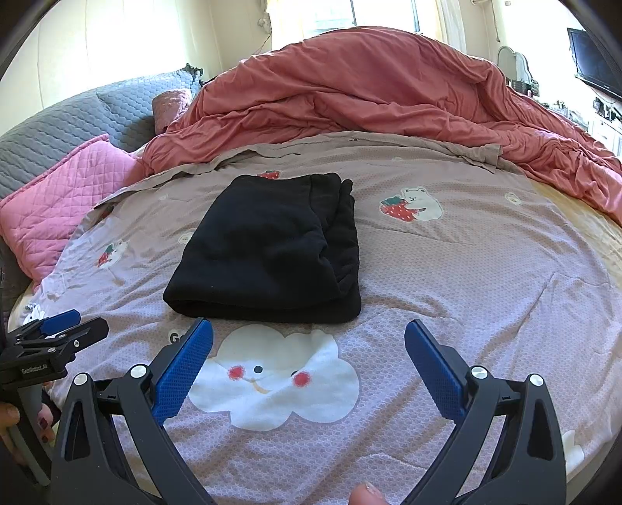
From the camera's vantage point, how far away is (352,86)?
1.689 feet

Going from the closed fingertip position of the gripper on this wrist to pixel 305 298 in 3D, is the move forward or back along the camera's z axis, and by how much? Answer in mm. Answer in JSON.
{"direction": "forward", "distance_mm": 71}

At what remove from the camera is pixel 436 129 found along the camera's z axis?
463mm

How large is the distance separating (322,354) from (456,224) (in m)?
0.248

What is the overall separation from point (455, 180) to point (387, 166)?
148mm

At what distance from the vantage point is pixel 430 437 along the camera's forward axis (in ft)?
0.363

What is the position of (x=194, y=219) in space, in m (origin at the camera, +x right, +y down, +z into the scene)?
(-0.216, -0.069, 0.413)

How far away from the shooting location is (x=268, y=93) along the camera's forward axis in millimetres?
556

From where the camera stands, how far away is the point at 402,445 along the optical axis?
11.3 centimetres

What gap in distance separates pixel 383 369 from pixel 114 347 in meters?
0.293

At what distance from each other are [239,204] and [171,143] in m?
0.597

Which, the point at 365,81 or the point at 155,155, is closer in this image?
the point at 365,81

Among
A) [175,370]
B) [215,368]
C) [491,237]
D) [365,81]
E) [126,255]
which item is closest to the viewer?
[175,370]

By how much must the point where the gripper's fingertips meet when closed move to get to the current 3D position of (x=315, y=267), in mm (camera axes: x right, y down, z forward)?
(4, -27, 70)

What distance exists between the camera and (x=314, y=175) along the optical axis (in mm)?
337

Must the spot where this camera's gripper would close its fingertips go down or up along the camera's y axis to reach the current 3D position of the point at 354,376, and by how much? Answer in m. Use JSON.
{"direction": "down", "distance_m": 0.053}

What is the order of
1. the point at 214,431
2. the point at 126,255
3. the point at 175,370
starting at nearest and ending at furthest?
1. the point at 175,370
2. the point at 214,431
3. the point at 126,255

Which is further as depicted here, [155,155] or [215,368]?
[155,155]

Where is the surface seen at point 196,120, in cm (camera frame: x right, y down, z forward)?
(-40.0, -48.1, 68.1)

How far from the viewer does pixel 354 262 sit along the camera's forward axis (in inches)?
8.79

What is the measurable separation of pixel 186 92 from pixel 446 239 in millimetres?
1414

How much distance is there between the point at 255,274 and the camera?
0.731ft

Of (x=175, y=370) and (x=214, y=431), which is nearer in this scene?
(x=175, y=370)

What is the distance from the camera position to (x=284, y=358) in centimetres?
18.8

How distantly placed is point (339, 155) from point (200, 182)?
352 millimetres

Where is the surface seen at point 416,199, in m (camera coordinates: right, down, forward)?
(0.167, -0.088, 0.335)

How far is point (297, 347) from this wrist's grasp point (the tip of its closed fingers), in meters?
0.078
